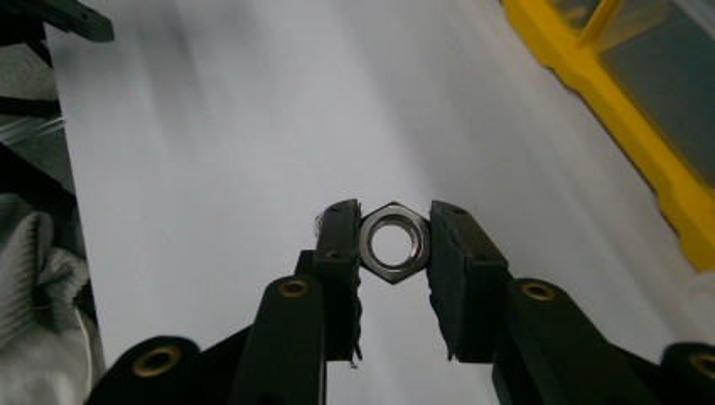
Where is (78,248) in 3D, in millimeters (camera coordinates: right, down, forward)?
(-270, 45, 353)

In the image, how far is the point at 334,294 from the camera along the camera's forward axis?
7.5 cm

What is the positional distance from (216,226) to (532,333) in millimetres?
231

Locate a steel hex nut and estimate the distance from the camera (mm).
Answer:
[392, 243], 231 mm

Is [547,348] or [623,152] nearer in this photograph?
[547,348]

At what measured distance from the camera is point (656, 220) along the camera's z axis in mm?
214

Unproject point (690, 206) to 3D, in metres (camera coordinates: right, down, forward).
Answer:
(0.179, 0.002, 0.196)

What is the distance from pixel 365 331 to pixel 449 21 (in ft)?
0.770

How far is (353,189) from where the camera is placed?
24.7 cm

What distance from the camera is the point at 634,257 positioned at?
20.9 cm

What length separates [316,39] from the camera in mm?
295

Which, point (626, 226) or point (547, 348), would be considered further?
point (626, 226)

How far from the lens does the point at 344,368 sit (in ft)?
0.696

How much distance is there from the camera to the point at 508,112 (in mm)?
249

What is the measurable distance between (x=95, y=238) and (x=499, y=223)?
0.921ft

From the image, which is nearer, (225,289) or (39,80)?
(225,289)

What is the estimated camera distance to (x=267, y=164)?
0.263 meters

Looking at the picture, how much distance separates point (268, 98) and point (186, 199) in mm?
97
